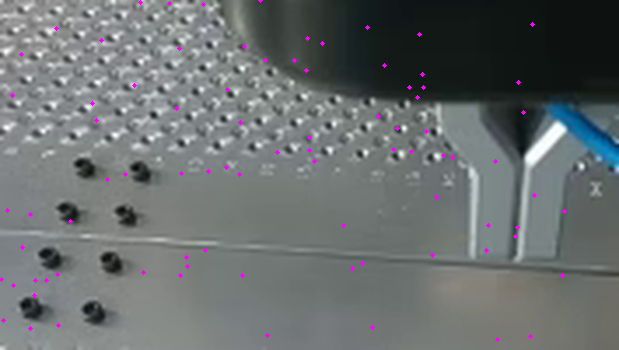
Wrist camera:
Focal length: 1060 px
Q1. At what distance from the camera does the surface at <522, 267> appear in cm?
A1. 52.9 cm

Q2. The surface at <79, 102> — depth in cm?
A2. 62.8 cm

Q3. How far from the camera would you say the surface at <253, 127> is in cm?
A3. 60.7 cm

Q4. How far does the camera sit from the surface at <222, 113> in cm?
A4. 61.5 cm

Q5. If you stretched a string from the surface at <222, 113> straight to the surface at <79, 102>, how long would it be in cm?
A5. 8.2 cm

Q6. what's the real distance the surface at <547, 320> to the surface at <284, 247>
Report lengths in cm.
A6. 13.9 cm

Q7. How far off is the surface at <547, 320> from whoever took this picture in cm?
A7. 50.9 cm

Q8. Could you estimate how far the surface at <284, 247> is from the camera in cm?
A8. 55.0 cm

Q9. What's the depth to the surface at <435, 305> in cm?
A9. 52.0 cm

